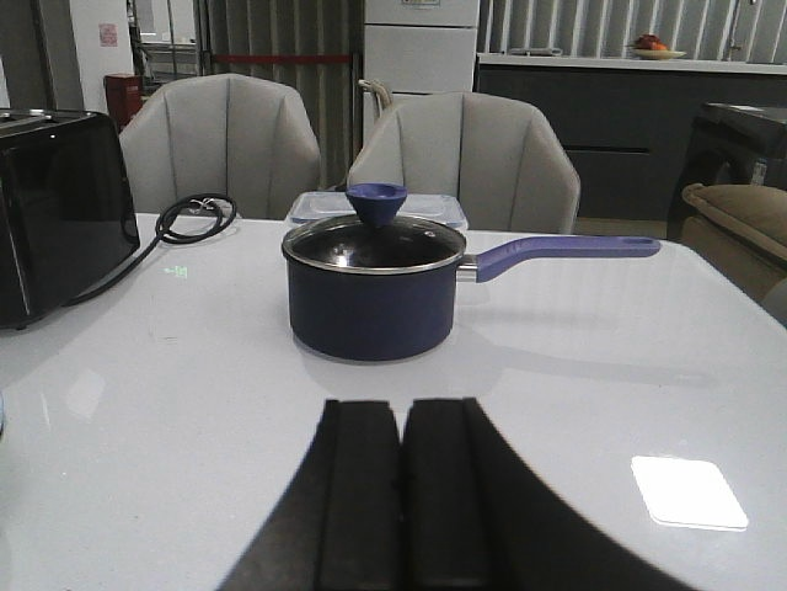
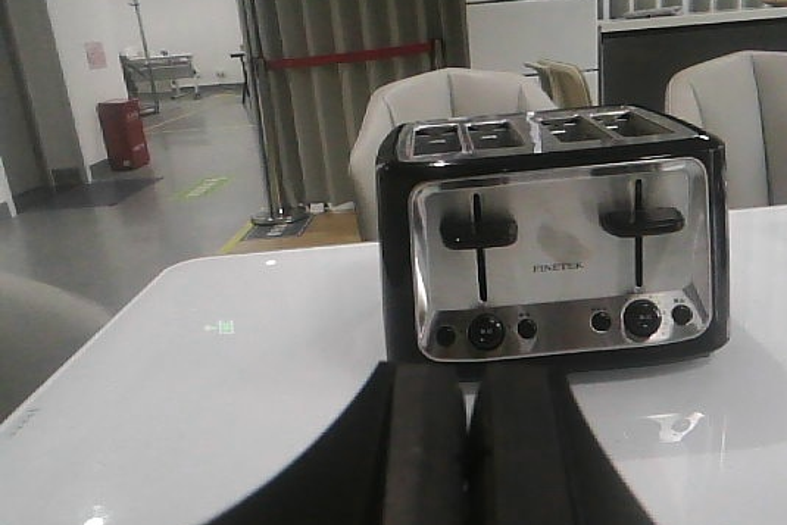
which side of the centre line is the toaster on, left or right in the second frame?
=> right
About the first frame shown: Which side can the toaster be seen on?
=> left
